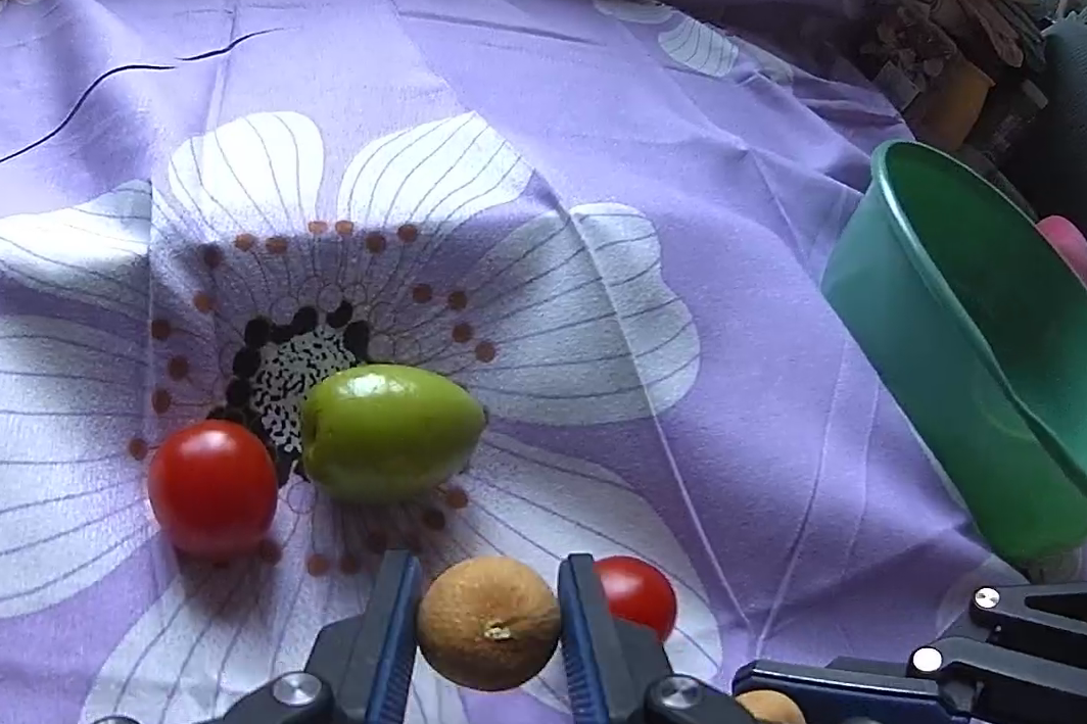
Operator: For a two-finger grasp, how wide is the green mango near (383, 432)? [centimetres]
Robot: Edge to edge, the green mango near (383, 432) spans 4.3 centimetres.
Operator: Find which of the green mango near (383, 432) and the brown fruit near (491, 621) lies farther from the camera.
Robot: Measured from the camera, the farther of the green mango near (383, 432) and the brown fruit near (491, 621) is the green mango.
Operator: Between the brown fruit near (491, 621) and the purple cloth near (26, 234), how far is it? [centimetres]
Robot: The purple cloth near (26, 234) and the brown fruit near (491, 621) are 16.4 centimetres apart.
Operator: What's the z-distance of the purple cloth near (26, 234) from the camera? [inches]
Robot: The distance between the lens and the purple cloth near (26, 234) is 5.4 inches.
